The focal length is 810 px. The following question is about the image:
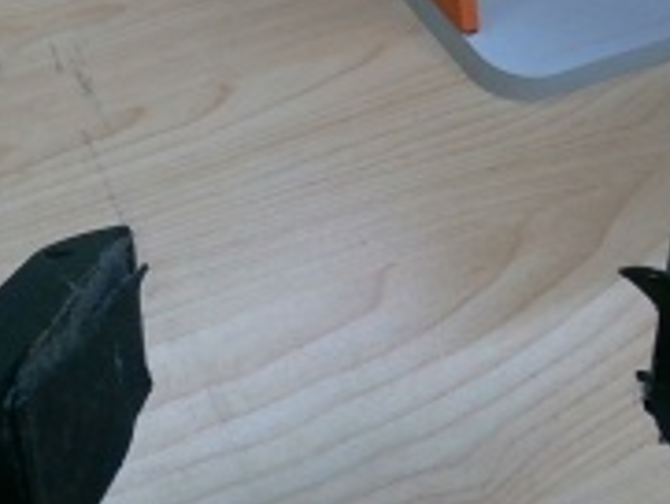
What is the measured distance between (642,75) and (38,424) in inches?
11.83

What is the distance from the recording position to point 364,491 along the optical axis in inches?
8.31

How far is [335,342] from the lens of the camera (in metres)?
0.238

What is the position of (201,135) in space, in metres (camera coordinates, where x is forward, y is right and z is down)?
(0.285, -0.047, -0.040)

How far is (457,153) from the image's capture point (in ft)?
0.947

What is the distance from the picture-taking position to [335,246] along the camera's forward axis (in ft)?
0.853

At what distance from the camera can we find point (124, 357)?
0.329 ft

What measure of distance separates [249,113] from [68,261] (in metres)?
0.204

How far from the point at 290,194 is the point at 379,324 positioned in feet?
0.189

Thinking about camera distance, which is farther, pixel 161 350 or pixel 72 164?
pixel 72 164

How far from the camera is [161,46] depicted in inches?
12.30

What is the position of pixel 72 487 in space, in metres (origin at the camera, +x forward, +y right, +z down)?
(0.083, -0.027, 0.025)

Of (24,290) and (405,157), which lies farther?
(405,157)

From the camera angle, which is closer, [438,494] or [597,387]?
[438,494]

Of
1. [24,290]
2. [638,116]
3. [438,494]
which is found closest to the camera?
[24,290]

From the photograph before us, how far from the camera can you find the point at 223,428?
0.720ft

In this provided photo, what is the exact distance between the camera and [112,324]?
0.316 feet

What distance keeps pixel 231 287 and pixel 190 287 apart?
0.012m

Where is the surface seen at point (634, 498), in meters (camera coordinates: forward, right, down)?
(0.214, 0.082, 0.067)

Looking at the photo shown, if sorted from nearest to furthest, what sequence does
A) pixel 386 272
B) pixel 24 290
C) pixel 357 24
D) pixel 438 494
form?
pixel 24 290 → pixel 438 494 → pixel 386 272 → pixel 357 24

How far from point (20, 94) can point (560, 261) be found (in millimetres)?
198

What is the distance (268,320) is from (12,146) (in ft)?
0.365

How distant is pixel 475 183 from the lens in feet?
0.919
